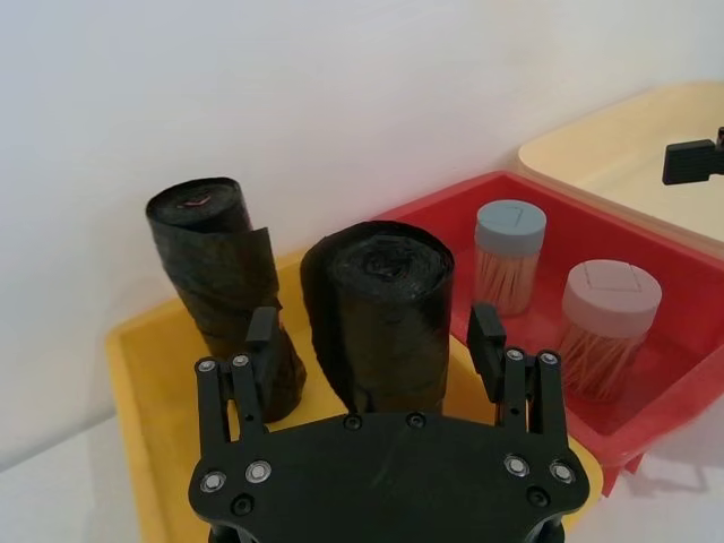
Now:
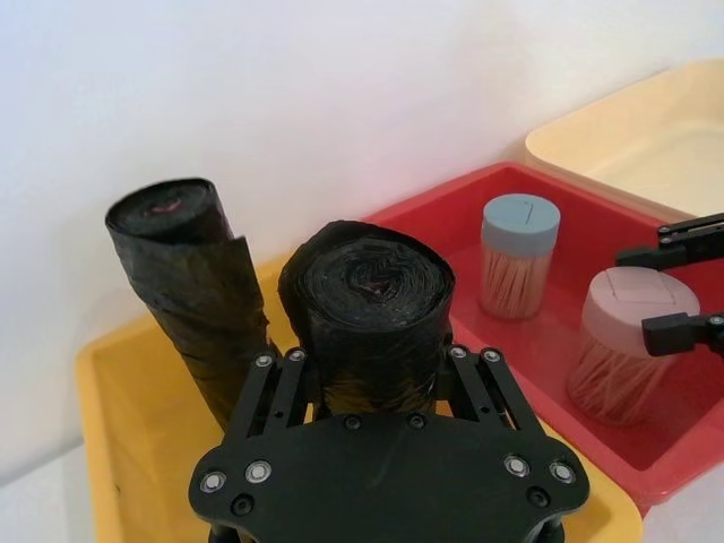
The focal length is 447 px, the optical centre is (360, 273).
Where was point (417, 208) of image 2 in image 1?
[417, 212]
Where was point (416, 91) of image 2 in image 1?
[417, 104]
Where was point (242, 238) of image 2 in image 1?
[264, 229]
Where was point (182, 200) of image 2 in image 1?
[211, 196]
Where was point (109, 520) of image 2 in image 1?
[141, 473]
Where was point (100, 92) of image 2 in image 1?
[139, 101]
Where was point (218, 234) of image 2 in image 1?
[242, 226]
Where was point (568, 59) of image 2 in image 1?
[558, 77]
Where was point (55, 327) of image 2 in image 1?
[88, 310]
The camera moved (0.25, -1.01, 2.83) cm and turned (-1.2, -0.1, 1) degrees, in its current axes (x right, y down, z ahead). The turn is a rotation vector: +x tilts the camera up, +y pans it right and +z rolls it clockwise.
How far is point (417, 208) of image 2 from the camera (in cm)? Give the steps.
Same point in image 1: (417, 212)
Lens distortion: small
With the camera's turn undone = (417, 212) rotated by (1.2, 0.1, -1) degrees = (417, 201)
Shift in y = 201 - 208 = -7 px, too small to triangulate
Estimated depth ~ 35.5 cm
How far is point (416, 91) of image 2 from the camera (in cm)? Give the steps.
Same point in image 1: (417, 104)
Lens distortion: small
With the camera's turn undone = (417, 104) rotated by (1.2, 0.1, -1) degrees = (415, 92)
Shift in x = 415 - 416 = -1 px, too small to triangulate
Estimated depth ~ 32.6 cm
